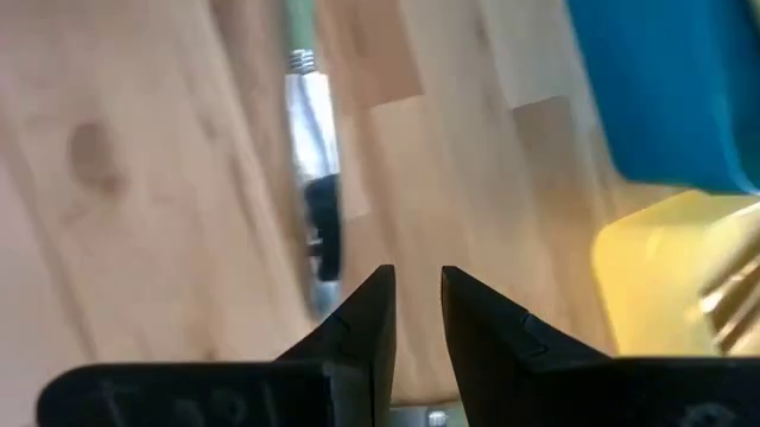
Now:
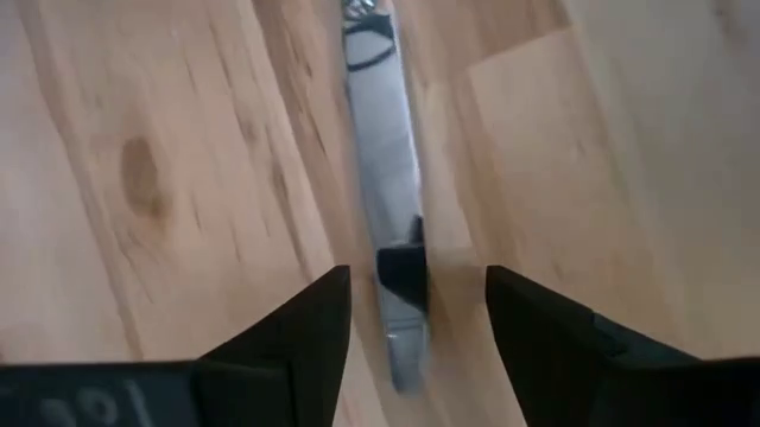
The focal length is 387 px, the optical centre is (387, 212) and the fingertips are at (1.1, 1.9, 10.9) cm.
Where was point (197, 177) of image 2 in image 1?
[155, 162]
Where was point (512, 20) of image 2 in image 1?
[396, 84]
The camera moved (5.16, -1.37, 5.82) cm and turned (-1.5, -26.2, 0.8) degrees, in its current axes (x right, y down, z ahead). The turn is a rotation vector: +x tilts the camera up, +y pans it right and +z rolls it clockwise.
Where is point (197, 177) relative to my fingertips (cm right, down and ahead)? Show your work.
Match in image 1: (155, 162)
Lens distortion: small
Without the rotation = (155, 162) rotated by (1.5, 26.2, -0.8) degrees = (354, 161)
Parallax in x = 354 − 197 = 157 px
Pixels from centre = 354 − 387 = -33 px
Depth = (focal length × move right − pixels from centre × move ahead) ÷ parallax = (387 × 5.16 − (-33) × 5.82) ÷ 157 = (1996.92 − (-192.06)) ÷ 157 = 2188.98 ÷ 157 = 13.9 cm
Right of the camera = (x − centre x) × depth ÷ focal length = (197 − 387) × 13.9 ÷ 387 = -6.8 cm
Down from the camera = (y − centre y) × depth ÷ focal length = (177 − 212) × 13.9 ÷ 387 = -1.3 cm
From the fingertips = (right, down, depth) − fingertips = (-6.8, -1.3, 13.9) − (1.1, 1.9, 10.9) = (-7.9, -3.2, 3.0) cm
Between the fingers? no
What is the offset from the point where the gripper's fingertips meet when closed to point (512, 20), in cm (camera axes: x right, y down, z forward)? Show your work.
Match in image 1: (396, 84)
Lens distortion: small
Without the rotation = (396, 84) rotated by (1.5, 26.2, -0.8) degrees = (588, 54)
Parallax in x = 588 − 512 = 76 px
Pixels from centre = 588 − 387 = 201 px
Depth = (focal length × move right − pixels from centre × move ahead) ÷ parallax = (387 × 5.16 − 201 × 5.82) ÷ 76 = (1996.92 − 1169.82) ÷ 76 = 827.1 ÷ 76 = 10.9 cm
Right of the camera = (x − centre x) × depth ÷ focal length = (512 − 387) × 10.9 ÷ 387 = 3.5 cm
Down from the camera = (y − centre y) × depth ÷ focal length = (20 − 212) × 10.9 ÷ 387 = -5.4 cm
From the fingertips = (right, down, depth) − fingertips = (3.5, -5.4, 10.9) − (1.1, 1.9, 10.9) = (2.4, -7.3, 0.0) cm
Between the fingers? no
